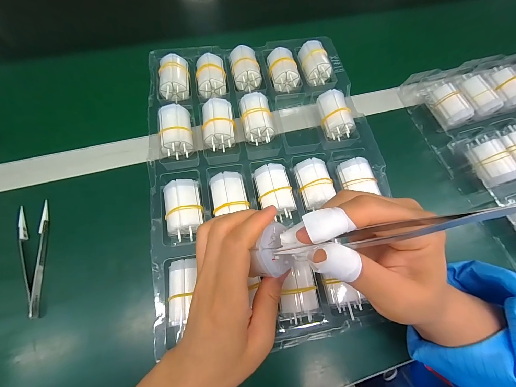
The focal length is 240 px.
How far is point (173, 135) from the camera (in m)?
0.288
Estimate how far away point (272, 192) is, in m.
0.267
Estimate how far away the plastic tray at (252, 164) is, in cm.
30.9
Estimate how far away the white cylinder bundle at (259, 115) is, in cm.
32.1
